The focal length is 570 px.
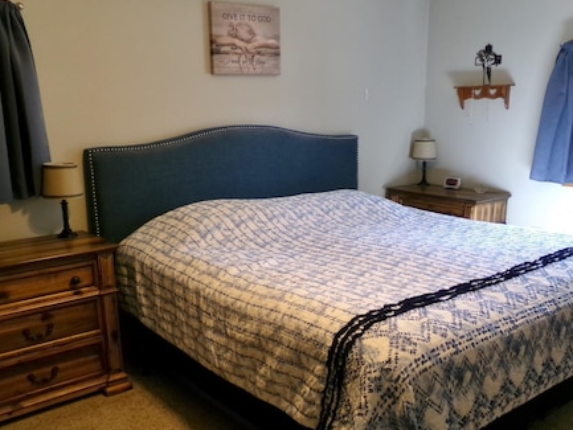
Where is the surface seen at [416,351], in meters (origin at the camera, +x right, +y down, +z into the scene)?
(0.39, 0.42, 1.70)

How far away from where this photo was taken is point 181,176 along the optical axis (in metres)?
3.34

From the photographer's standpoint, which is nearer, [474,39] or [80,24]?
[80,24]

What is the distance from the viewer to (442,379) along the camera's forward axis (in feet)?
5.63

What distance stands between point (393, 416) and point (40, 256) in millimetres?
1735

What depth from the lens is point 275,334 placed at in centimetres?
199

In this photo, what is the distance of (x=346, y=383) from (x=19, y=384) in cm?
163

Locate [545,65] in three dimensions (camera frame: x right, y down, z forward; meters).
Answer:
(1.78, -1.02, 3.98)

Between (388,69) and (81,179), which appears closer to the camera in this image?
(81,179)

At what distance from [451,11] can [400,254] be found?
260cm

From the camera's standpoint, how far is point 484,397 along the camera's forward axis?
1.86 m

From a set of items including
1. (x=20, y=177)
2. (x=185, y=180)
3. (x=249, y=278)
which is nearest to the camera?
(x=249, y=278)

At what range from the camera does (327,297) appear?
80.8 inches

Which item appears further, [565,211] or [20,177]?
[565,211]

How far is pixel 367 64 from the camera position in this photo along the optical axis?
14.1ft

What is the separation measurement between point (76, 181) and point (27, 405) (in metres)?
1.07

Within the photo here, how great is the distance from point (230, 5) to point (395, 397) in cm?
266

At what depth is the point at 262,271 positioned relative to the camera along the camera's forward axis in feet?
7.93

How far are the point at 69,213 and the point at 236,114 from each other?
1219mm

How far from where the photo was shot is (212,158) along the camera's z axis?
3454mm

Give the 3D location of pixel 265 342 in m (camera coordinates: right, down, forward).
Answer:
(-0.08, 0.46, 2.03)

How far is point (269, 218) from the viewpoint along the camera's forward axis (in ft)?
10.6

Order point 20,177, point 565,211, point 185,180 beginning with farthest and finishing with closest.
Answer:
1. point 565,211
2. point 185,180
3. point 20,177
